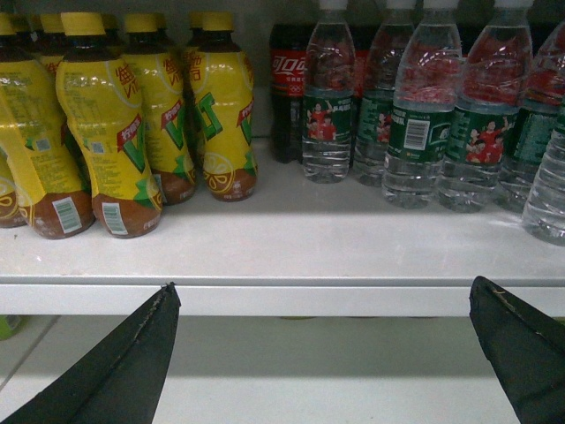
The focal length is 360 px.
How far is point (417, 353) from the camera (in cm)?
53.9
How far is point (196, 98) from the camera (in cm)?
37.6
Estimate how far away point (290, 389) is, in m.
0.492
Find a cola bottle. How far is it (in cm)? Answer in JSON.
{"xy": [288, 97], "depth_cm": 48.1}
